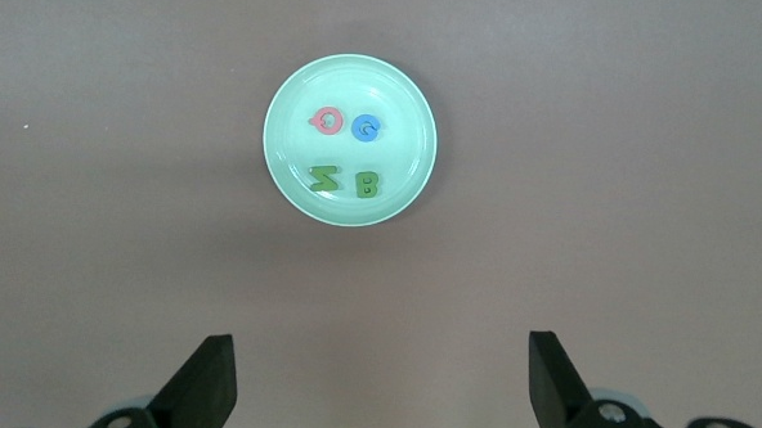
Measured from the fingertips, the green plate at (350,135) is 43.8 cm away.
